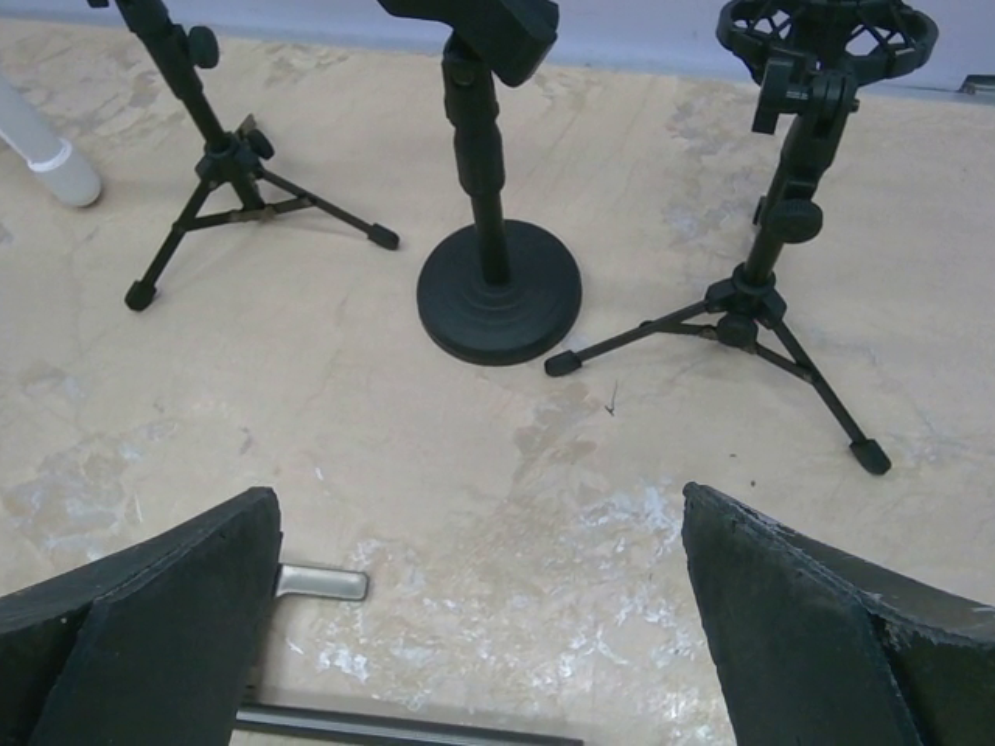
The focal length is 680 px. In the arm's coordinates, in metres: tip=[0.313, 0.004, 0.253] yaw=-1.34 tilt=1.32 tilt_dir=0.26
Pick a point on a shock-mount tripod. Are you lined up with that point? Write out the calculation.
Shock-mount tripod: pixel (765, 266)
Spot straight below the gripper: (530, 650)
Error right in the picture ≈ 0.129 m
Error up in the picture ≈ 0.170 m
Picture right, in the arm's axes = (cos(yaw), sin(yaw)) = (cos(-1.34), sin(-1.34)) = (0.229, -0.973)
Picture up, in the arm's axes = (-sin(yaw), cos(yaw)) = (0.973, 0.229)
Move = error right × picture right + error up × picture up = 0.129 × (0.229, -0.973) + 0.170 × (0.973, 0.229) = (0.195, -0.087) m
Target = tip + move = (0.313, 0.004) + (0.195, -0.087) = (0.508, -0.083) m
Distance to move = √(0.195² + (-0.087)²) = 0.214 m
Lined up (within 0.02 m)? 0.214 ≥ 0.02, so no
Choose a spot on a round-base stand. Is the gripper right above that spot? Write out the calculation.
Round-base stand: pixel (498, 282)
Spot straight below the gripper: (530, 650)
Error right in the picture ≈ -0.012 m
Error up in the picture ≈ 0.219 m
Picture right, in the arm's axes = (cos(yaw), sin(yaw)) = (cos(-1.34), sin(-1.34)) = (0.229, -0.973)
Picture up, in the arm's axes = (-sin(yaw), cos(yaw)) = (0.973, 0.229)
Move = error right × picture right + error up × picture up = -0.012 × (0.229, -0.973) + 0.219 × (0.973, 0.229) = (0.210, 0.062) m
Target = tip + move = (0.313, 0.004) + (0.210, 0.062) = (0.523, 0.066) m
Distance to move = √(0.210² + 0.062²) = 0.219 m
Lined up (within 0.02 m)? 0.219 ≥ 0.02, so no
